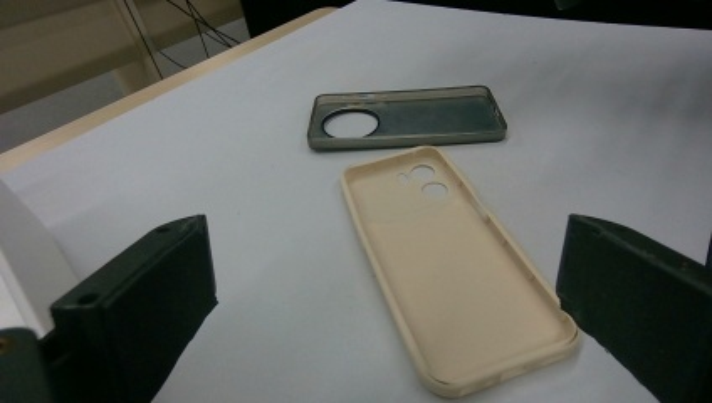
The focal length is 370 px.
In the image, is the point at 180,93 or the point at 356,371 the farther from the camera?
the point at 180,93

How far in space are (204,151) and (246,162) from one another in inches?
1.91

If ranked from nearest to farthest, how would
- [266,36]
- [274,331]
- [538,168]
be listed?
[274,331]
[538,168]
[266,36]

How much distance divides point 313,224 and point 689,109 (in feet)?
1.068

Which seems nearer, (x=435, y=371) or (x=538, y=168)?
(x=435, y=371)

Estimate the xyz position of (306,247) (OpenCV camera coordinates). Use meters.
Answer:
(-0.032, 0.029, 0.235)

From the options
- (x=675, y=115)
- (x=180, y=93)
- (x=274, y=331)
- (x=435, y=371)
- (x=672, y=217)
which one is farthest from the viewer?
(x=180, y=93)

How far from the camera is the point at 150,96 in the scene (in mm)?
479

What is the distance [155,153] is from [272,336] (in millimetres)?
233

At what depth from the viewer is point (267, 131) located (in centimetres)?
34.4

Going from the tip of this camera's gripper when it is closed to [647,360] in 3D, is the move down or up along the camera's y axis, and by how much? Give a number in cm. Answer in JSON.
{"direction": "down", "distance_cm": 2.3}

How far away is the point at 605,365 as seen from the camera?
166 mm

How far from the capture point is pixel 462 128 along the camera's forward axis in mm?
305

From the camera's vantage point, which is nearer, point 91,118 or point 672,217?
point 672,217

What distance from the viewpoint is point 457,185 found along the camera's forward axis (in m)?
0.262

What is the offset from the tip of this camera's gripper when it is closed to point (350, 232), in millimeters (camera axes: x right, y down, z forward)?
(-13, 13, 128)

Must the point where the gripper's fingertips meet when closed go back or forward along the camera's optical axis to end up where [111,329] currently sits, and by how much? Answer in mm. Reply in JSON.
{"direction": "back", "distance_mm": 54}

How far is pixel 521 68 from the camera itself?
38.3 cm

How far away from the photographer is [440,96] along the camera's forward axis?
349 mm

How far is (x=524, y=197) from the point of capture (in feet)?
0.816

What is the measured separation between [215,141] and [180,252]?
284 mm

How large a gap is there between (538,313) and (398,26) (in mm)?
444

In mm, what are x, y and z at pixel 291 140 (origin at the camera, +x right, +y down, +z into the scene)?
(-58, -56, 329)

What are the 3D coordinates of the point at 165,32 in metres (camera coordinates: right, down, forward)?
(-0.799, -0.711, 1.519)

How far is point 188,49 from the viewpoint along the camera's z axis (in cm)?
178.6

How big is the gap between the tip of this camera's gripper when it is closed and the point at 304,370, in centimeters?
10.4

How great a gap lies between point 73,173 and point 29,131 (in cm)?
215.5
